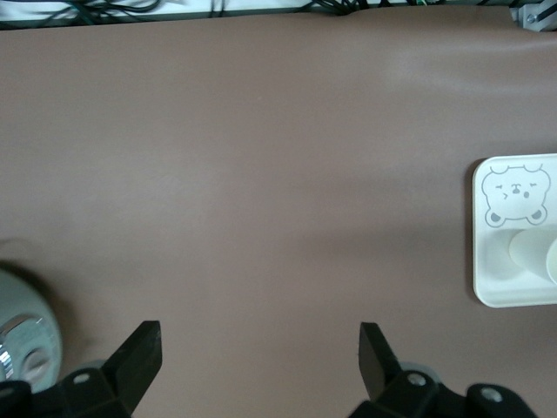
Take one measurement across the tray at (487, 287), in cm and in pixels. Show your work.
Real size ~ 22.3 cm
Edges: (514, 156), (514, 306)
Size in pixels = 306 - 156 = 150 px
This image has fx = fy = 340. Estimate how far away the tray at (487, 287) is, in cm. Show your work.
Distance from the camera = focal length * real size / size in pixels = 340 * 22.3 / 150 = 50.5 cm
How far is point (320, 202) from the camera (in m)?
0.490
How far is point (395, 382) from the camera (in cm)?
10.6
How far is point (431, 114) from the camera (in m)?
0.485
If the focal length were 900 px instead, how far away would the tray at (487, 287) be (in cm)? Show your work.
Distance from the camera = focal length * real size / size in pixels = 900 * 22.3 / 150 = 133.8 cm
